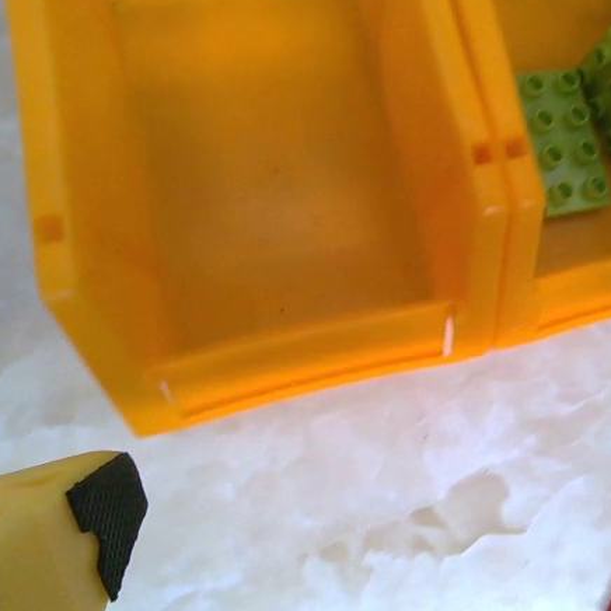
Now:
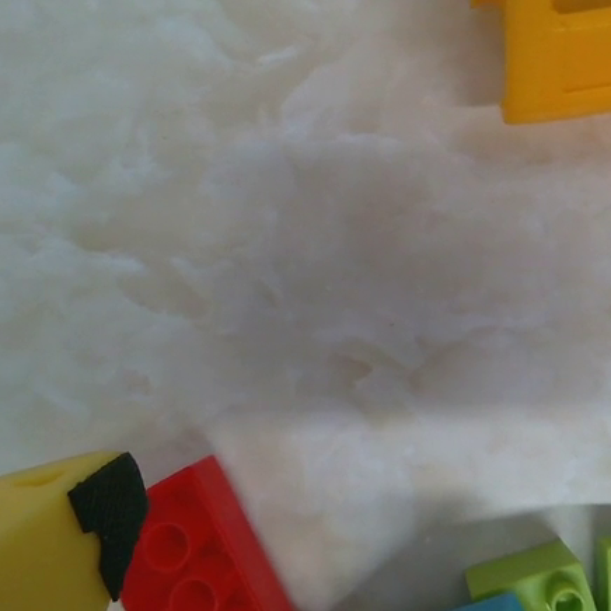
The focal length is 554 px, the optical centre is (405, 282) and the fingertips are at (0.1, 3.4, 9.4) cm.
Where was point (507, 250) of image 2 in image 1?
[203, 516]
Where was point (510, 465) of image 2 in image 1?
out of view
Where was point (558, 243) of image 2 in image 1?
[251, 501]
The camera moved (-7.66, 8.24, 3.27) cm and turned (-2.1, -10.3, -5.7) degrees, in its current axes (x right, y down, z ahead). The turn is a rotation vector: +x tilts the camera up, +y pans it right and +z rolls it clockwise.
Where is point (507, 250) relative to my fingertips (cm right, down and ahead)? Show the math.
Match in image 1: (203, 516)
Lens distortion: small
Corrected for the turn = (203, 516) rotated by (2.1, 10.3, 5.7) degrees = (292, 467)
Disparity in y = 467 - 250 = 217 px
Pixels from centre = 467 - 282 = 185 px
Depth = (focal length × move down - pixels from centre × move ahead) / disparity = (554 × 8.24 - 185 × 3.27) / 217 = (4564.96 - 604.95) / 217 = 3960.01 / 217 = 18.2 cm
Right of the camera = (x - centre x) × depth / focal length = (507 - 405) × 18.2 / 554 = 3.4 cm
Down from the camera = (y - centre y) × depth / focal length = (250 - 282) × 18.2 / 554 = -1.1 cm
From the fingertips = (right, down, depth) - fingertips = (3.4, -1.1, 18.2) - (0.1, 3.4, 9.4) = (3.3, -4.5, 8.8) cm
Would the fingertips close on that exact spot? no
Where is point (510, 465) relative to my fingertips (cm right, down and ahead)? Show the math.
Match in image 1: out of view, so can't triangulate
Depth ≈ 17.0 cm
Right of the camera = (x - centre x) × depth / focal length = (510 - 405) × 17.0 / 554 = 3.2 cm
Down from the camera = (y - centre y) × depth / focal length = (465 - 282) × 17.0 / 554 = 5.6 cm
From the fingertips = (right, down, depth) - fingertips = (3.2, 5.6, 17.0) - (0.1, 3.4, 9.4) = (3.1, 2.2, 7.6) cm
Would the fingertips close on that exact spot? no
